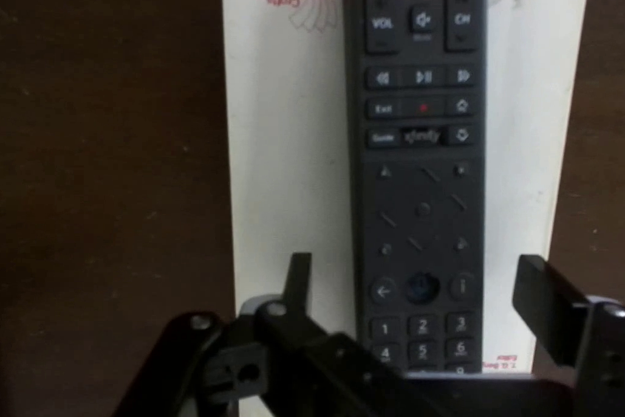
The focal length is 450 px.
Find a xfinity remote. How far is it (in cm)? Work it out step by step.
Pixel: (414, 40)
Opposite edges: (352, 186), (484, 186)
Size in pixels = 484 − 352 = 132 px
Real size ≈ 4.4 cm
Depth = focal length × real size ÷ size in pixels = 450 × 4.4 ÷ 132 = 15.0 cm
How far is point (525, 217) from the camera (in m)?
0.18
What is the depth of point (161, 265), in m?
0.18
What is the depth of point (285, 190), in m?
0.17
